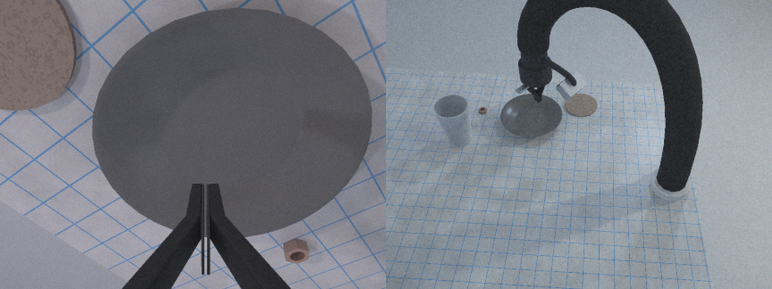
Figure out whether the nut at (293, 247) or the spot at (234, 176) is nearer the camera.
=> spot at (234, 176)
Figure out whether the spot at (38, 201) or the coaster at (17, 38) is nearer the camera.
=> coaster at (17, 38)
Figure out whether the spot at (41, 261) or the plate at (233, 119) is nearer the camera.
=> plate at (233, 119)
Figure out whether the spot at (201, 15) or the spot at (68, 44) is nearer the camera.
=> spot at (201, 15)
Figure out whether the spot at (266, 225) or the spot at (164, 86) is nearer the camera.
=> spot at (164, 86)
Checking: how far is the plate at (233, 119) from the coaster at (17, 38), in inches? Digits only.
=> 5.0
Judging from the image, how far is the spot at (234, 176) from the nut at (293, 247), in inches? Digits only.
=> 3.6
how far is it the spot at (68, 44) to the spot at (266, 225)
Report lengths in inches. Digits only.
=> 6.8
